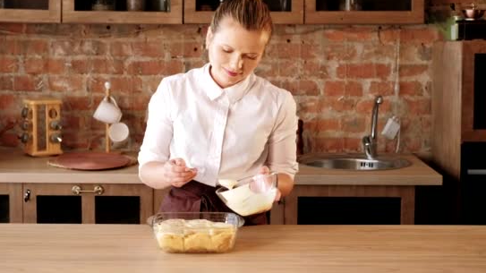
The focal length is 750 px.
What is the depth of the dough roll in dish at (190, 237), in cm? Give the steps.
Edges: (154, 235), (236, 235)
True span ≈ 19.2 cm
Apparent span = 236 − 154 = 82 px
Depth = focal length × true span ÷ apparent span = 750 × 19.2 ÷ 82 = 175.6 cm
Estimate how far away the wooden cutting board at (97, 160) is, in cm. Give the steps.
Edges: (48, 161), (136, 161)
True span ≈ 38.9 cm
Apparent span = 136 − 48 = 88 px
Depth = focal length × true span ÷ apparent span = 750 × 38.9 ÷ 88 = 331.5 cm
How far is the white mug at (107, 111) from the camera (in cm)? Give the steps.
Edges: (93, 114), (122, 114)
True span ≈ 13.8 cm
Apparent span = 122 − 93 = 29 px
Depth = focal length × true span ÷ apparent span = 750 × 13.8 ÷ 29 = 356.9 cm
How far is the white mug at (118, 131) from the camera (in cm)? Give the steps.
Edges: (108, 132), (129, 132)
True span ≈ 10.4 cm
Apparent span = 129 − 108 = 21 px
Depth = focal length × true span ÷ apparent span = 750 × 10.4 ÷ 21 = 371.4 cm
